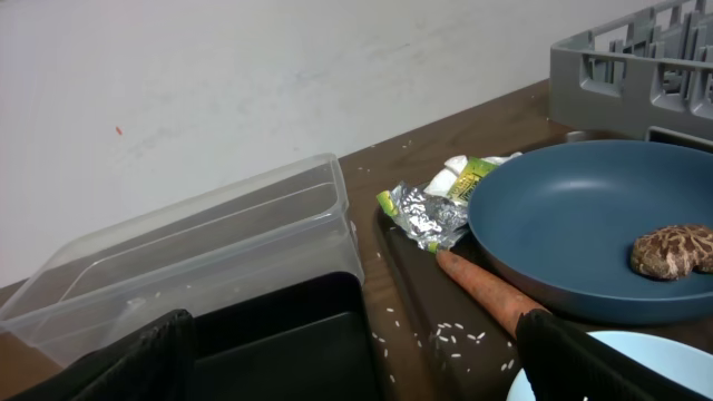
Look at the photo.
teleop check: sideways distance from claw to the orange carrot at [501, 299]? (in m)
Best guess: 0.104 m to the right.
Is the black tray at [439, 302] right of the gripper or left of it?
Right, no doubt.
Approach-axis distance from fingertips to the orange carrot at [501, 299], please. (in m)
The orange carrot at [501, 299]: 0.133 m.
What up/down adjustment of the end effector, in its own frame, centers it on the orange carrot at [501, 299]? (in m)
In the tool frame, the vertical correction needed to align with the orange carrot at [501, 299] is 0.106 m down.
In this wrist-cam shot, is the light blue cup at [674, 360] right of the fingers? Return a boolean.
True
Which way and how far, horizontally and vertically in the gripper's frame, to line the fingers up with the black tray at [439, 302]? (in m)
Aligning the claw with the black tray at [439, 302] in the tool frame takes 0.068 m to the right and 0.137 m down.
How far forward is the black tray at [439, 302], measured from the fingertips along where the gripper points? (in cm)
Roughly 16.4 cm ahead of the tips.
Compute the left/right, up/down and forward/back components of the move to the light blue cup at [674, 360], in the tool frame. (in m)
Move the gripper 0.156 m to the right, 0.076 m down and 0.054 m forward.
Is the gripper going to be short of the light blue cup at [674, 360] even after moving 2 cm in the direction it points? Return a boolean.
True
